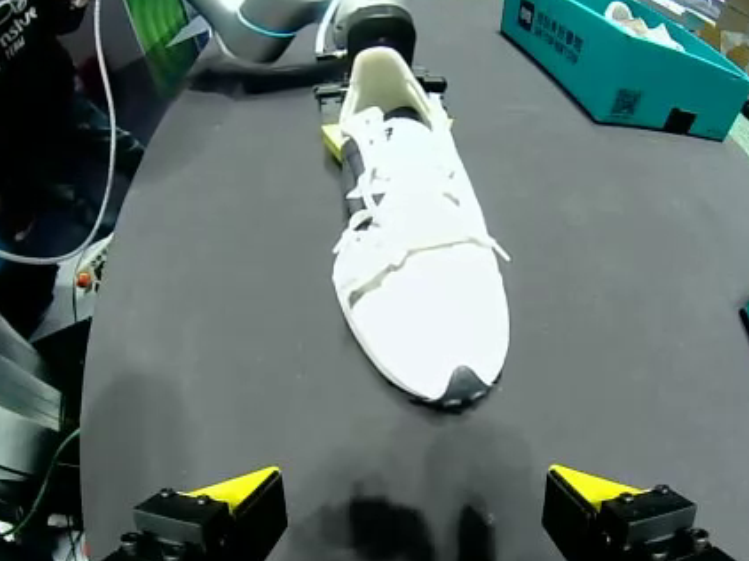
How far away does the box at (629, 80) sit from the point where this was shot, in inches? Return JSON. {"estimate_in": 12.8}
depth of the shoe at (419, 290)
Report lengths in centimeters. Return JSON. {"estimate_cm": 20.7}
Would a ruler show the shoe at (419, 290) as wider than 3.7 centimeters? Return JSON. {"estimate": true}
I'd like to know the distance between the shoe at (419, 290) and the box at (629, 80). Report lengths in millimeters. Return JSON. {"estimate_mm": 408}
